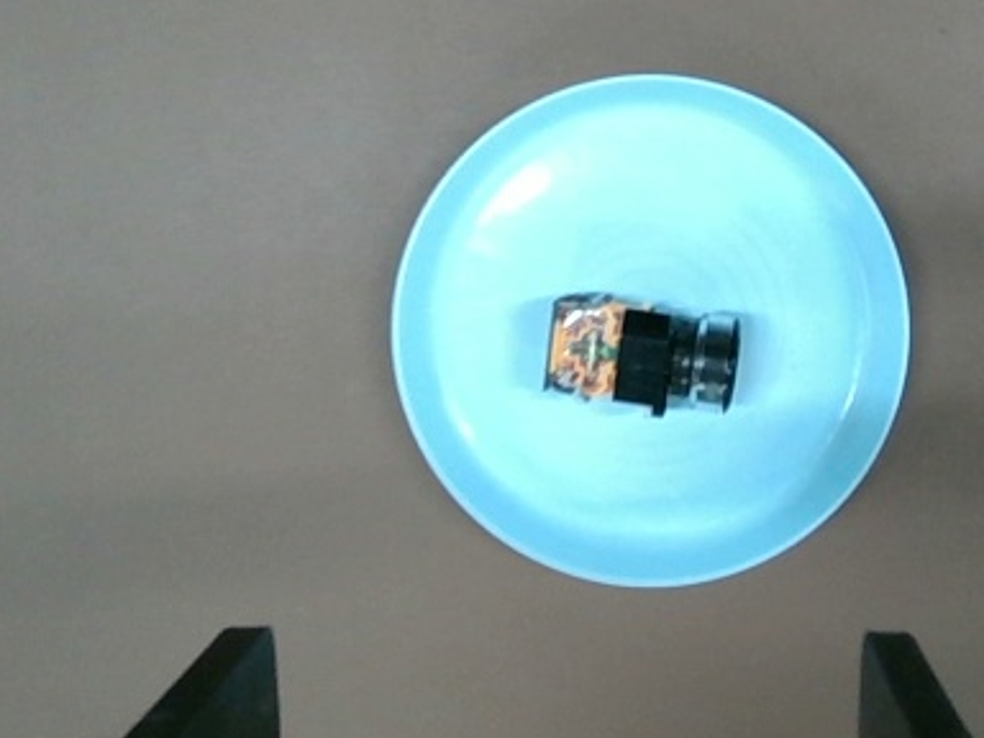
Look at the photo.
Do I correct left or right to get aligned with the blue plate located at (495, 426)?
Left

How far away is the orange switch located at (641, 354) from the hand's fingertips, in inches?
Roughly 7.4 in

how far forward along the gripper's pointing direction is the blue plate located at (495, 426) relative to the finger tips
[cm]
Roughly 21.4 cm

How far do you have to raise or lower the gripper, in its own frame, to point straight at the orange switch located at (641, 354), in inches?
Up: 1.2 in

